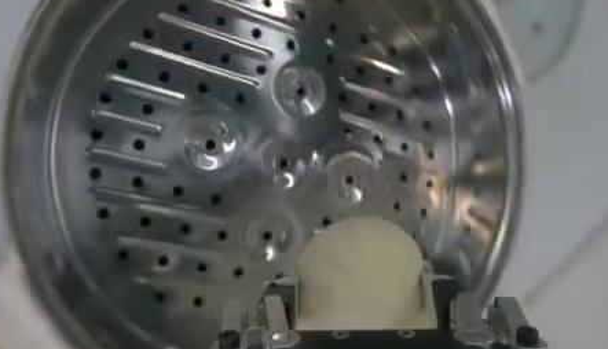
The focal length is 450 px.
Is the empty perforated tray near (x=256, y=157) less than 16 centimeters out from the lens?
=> no
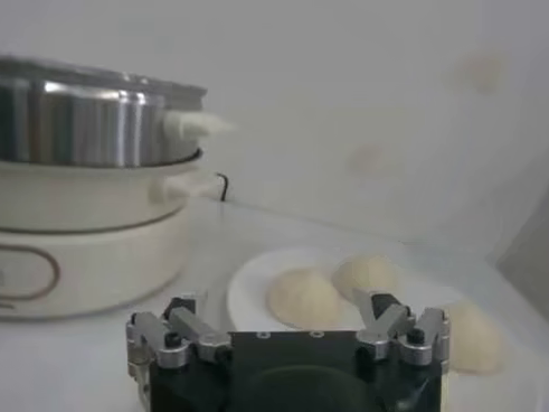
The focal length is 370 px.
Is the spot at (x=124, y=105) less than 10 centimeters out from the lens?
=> no
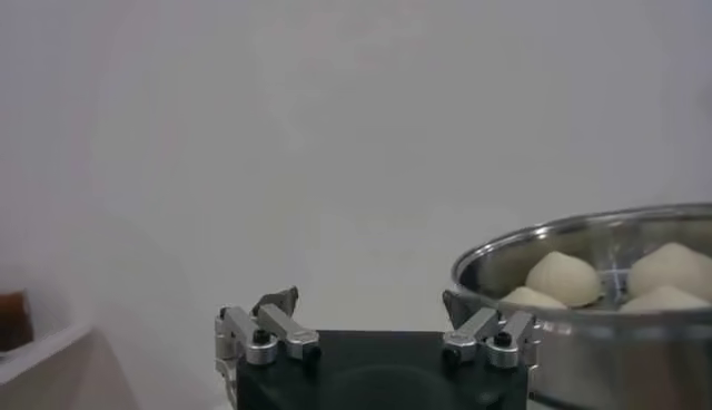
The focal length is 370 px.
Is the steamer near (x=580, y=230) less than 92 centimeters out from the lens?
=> yes
